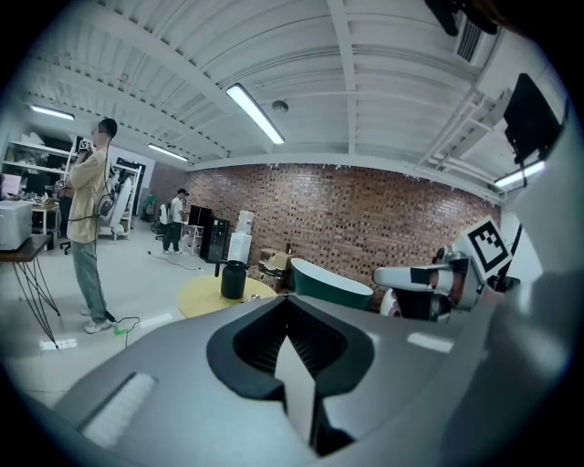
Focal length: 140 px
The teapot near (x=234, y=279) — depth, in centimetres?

68.7 centimetres.

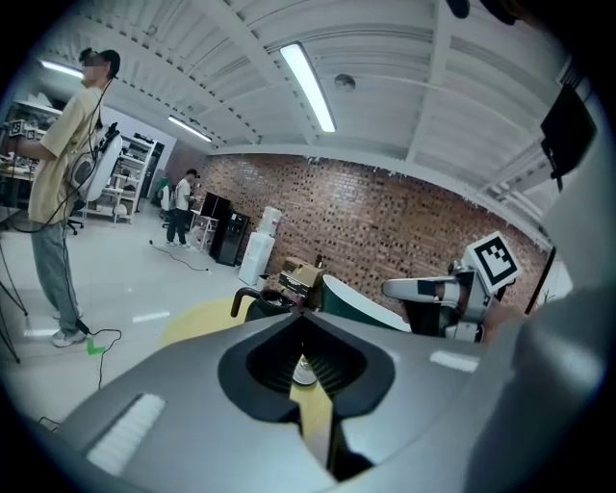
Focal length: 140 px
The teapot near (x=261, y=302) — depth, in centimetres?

37.4 centimetres.

